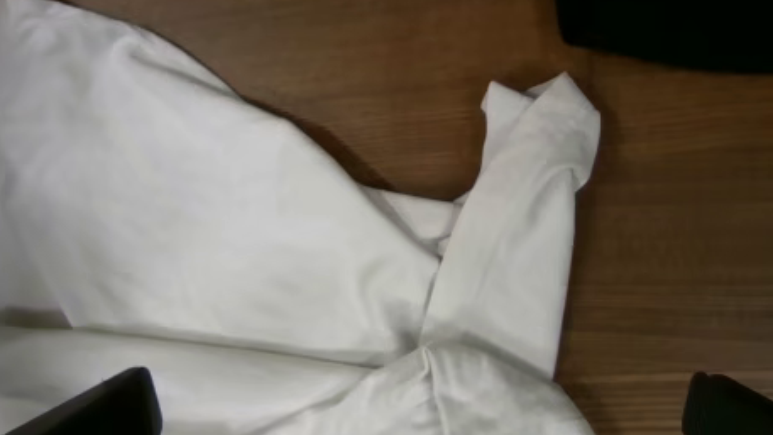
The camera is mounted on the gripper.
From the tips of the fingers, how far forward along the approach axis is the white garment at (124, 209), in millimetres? 245 mm.
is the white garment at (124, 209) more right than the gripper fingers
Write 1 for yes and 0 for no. 0
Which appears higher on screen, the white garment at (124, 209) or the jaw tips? The white garment at (124, 209).
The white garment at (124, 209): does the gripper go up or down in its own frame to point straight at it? Down.
